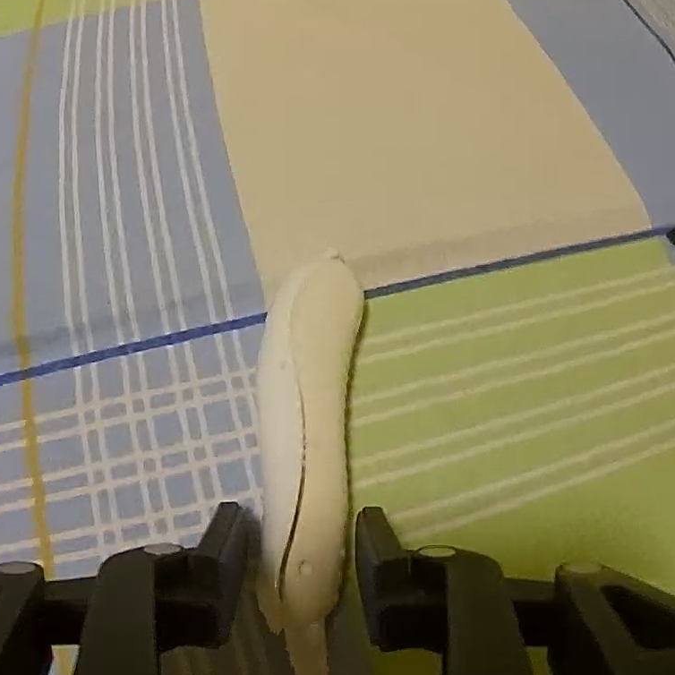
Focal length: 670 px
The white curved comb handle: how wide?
roughly 22 millimeters
